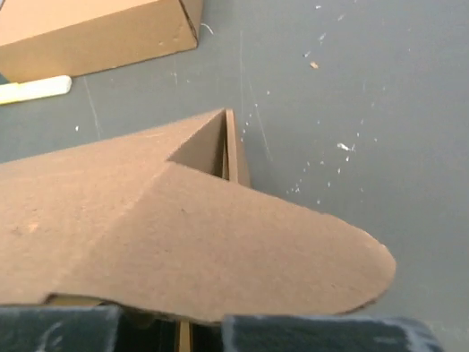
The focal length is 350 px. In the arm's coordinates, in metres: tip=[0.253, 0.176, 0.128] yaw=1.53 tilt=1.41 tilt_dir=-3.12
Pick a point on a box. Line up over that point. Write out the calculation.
Box: pixel (76, 24)
Where the gripper would land: (250, 300)
Gap right in the image ~ -0.143 m
Gap up in the image ~ 0.278 m
Image right, in the arm's axes = (cos(yaw), sin(yaw)) = (cos(1.53), sin(1.53)) = (0.041, 0.999)
Image up, in the arm's axes = (-sin(yaw), cos(yaw)) = (-0.999, 0.041)
Move = gap right * image right + gap up * image up = -0.143 * (0.041, 0.999) + 0.278 * (-0.999, 0.041) = (-0.284, -0.131) m
Target = tip + move = (0.253, 0.176) + (-0.284, -0.131) = (-0.031, 0.045) m
Distance to move = sqrt((-0.284)**2 + (-0.131)**2) = 0.313 m
Lined up to begin with (within 0.02 m)? 0.313 >= 0.02, so no
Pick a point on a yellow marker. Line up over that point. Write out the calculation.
Yellow marker: pixel (9, 93)
Where the gripper would land: (250, 300)
Gap right in the image ~ -0.278 m
Gap up in the image ~ 0.272 m
Image right, in the arm's axes = (cos(yaw), sin(yaw)) = (cos(1.53), sin(1.53)) = (0.041, 0.999)
Image up, in the arm's axes = (-sin(yaw), cos(yaw)) = (-0.999, 0.041)
Move = gap right * image right + gap up * image up = -0.278 * (0.041, 0.999) + 0.272 * (-0.999, 0.041) = (-0.283, -0.267) m
Target = tip + move = (0.253, 0.176) + (-0.283, -0.267) = (-0.030, -0.091) m
Distance to move = sqrt((-0.283)**2 + (-0.267)**2) = 0.389 m
Lined up to begin with (within 0.02 m)? 0.389 >= 0.02, so no
